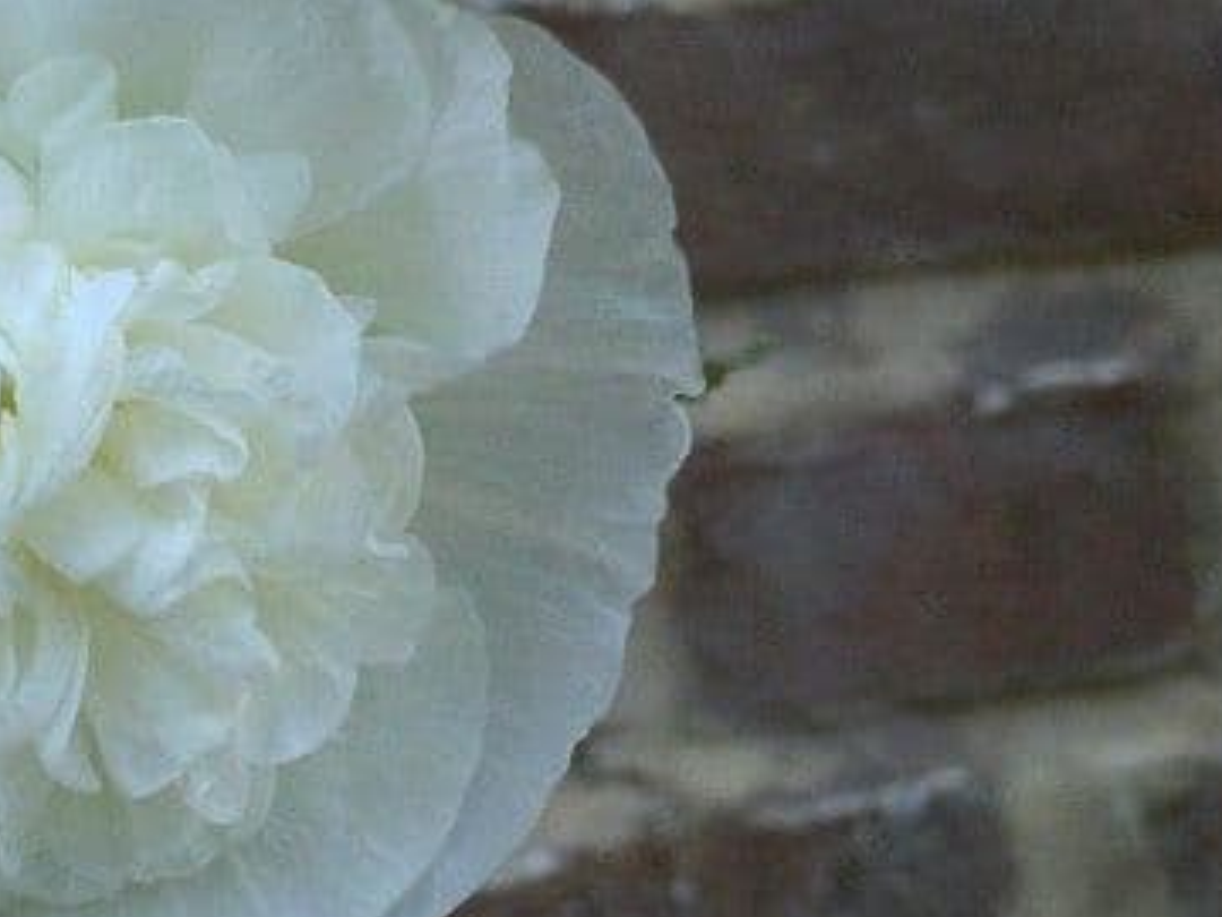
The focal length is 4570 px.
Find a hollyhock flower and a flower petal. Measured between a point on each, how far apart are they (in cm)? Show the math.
Hollyhock flower: at (18, 446), depth ~ 32.6 cm
Flower petal: at (558, 466), depth ~ 35.3 cm
Offset in the image plane ~ 4.1 cm
Depth offset = 35.3 - 32.6 = 2.7 cm
Straight-line distance = sqrt(offset in the image plane**2 + depth offset**2) = sqrt(4.1**2 + 2.7**2) = 4.9 cm
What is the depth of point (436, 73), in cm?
33.0
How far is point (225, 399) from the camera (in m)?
0.326
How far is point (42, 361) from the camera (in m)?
0.325
